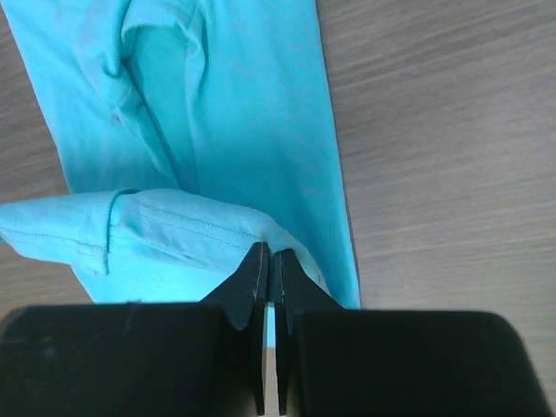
Query: Which lies at a shorter distance from the camera: the spot at (486,346) or the spot at (22,304)? Answer in a sentence.
Result: The spot at (486,346) is nearer the lens.
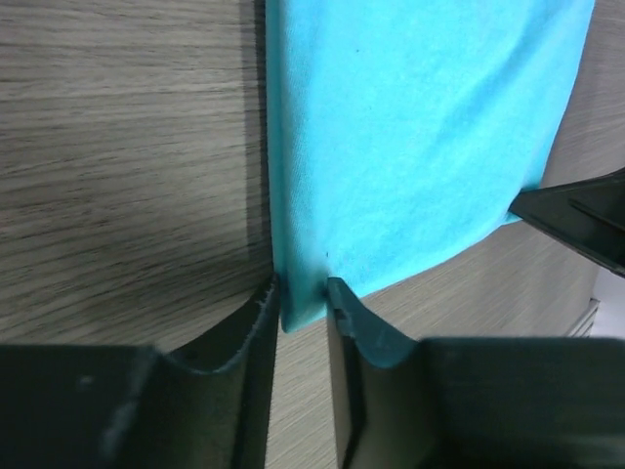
Query: Which lies at a shorter distance from the camera: the spot at (291,172) or the spot at (56,53)? Answer in a sentence.
Result: The spot at (56,53) is nearer the lens.
